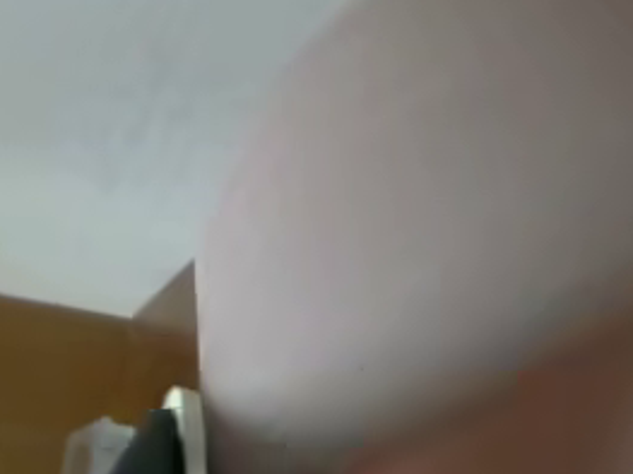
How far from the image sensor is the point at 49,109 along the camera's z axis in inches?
24.32

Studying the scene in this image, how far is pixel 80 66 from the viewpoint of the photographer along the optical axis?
54.3 cm

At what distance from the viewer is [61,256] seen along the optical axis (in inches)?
41.46

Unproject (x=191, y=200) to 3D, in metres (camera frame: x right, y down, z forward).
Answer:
(-0.129, -0.037, 0.793)

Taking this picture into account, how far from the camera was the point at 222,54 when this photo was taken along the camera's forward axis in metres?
0.515

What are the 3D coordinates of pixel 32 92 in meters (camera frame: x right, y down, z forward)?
(-0.225, -0.114, 0.591)

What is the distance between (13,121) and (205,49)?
234 millimetres

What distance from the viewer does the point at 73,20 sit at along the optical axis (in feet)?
1.602

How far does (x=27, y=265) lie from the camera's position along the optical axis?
1131 millimetres

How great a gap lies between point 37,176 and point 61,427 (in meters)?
0.674

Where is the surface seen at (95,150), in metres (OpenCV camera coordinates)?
(-0.201, -0.078, 0.688)

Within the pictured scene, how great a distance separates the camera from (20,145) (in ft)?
2.285

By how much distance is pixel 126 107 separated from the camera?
602 millimetres

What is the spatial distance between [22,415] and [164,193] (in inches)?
27.40

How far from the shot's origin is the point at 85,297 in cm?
129.6
